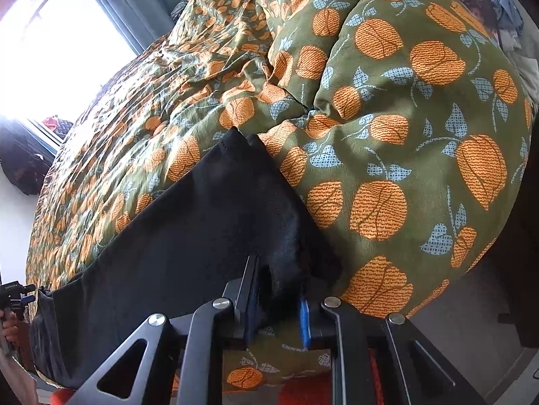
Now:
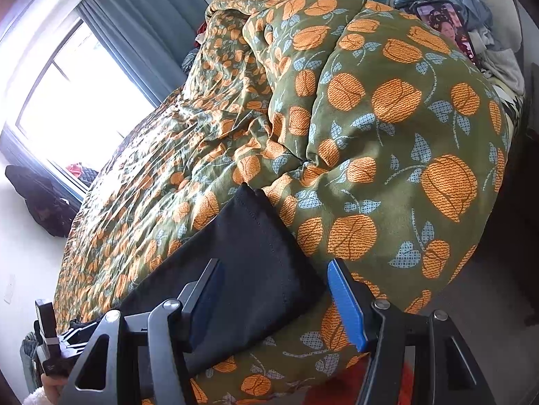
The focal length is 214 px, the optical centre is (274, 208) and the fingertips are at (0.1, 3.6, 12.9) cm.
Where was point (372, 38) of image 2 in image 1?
out of view
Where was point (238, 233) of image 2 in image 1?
[225, 189]
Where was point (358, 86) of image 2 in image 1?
[394, 36]
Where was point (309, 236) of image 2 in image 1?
[324, 204]
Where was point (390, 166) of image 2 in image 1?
[423, 131]
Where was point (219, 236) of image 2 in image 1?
[199, 191]
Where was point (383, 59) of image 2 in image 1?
[426, 18]
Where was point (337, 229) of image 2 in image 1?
[362, 200]
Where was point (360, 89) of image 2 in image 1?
[397, 40]
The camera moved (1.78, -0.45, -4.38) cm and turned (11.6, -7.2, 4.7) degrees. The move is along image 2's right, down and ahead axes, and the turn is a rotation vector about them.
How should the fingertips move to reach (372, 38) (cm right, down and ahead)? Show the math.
Same point in image 1: out of view, so can't triangulate
Estimated depth ≈ 14.0 cm
Right of the camera ≈ 9.4 cm
Down from the camera ≈ -16.4 cm
From the fingertips = (right, down, depth) − fingertips = (9.4, -16.4, 14.0) − (0.1, 3.6, 12.9) = (9.3, -20.0, 1.1) cm
Between the fingers? no
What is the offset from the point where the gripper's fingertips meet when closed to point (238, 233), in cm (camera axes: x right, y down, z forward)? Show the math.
Same point in image 1: (225, 189)
Lens distortion: small
Without the rotation = (225, 189) rotated by (-11.6, 7.2, -4.7) degrees = (253, 235)
Disparity in x = 253 − 238 = 15 px
Pixels from centre = 253 − 274 = -21 px
Depth = (focal length × move right − pixels from centre × move ahead) / disparity = (214 × 1.78 − (-21) × (-4.38)) / 15 = (380.92 − 91.98) / 15 = 288.94 / 15 = 19.3 cm
Right of the camera ≈ -3.4 cm
Down from the camera ≈ 2.3 cm
From the fingertips = (right, down, depth) − fingertips = (-3.4, 2.3, 19.3) − (0.1, 3.6, 12.9) = (-3.5, -1.3, 6.4) cm
Between the fingers? no
